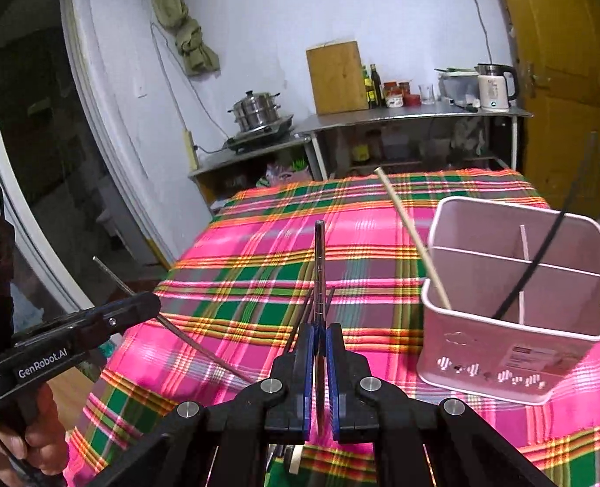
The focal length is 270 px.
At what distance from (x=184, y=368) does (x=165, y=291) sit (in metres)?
0.205

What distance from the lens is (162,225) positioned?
131.2 centimetres

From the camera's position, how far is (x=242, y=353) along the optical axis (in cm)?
30.1

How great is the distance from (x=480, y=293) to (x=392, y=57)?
1563mm

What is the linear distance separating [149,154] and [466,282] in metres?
1.420

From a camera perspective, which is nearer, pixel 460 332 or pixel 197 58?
pixel 460 332

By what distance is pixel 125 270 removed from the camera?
2.171 m

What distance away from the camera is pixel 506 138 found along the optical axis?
1052mm

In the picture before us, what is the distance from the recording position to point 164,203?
1.297 meters

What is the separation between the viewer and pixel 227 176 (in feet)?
5.158

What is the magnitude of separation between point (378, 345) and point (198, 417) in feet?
0.756

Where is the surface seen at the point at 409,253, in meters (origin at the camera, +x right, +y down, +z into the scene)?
(0.150, 0.013, 0.349)

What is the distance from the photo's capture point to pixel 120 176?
1142 mm

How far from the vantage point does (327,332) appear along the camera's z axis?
110mm

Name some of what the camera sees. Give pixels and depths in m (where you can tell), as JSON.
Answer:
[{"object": "black stick", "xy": [532, 268], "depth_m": 0.130}, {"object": "similar dark rod", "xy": [320, 250]}, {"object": "pale wooden stick", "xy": [412, 232], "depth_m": 0.163}, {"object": "pink holder", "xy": [515, 364], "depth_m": 0.133}]

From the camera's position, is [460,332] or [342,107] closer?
[460,332]

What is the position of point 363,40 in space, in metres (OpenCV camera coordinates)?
(0.334, -1.174, 1.186)

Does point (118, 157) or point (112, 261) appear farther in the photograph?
point (112, 261)
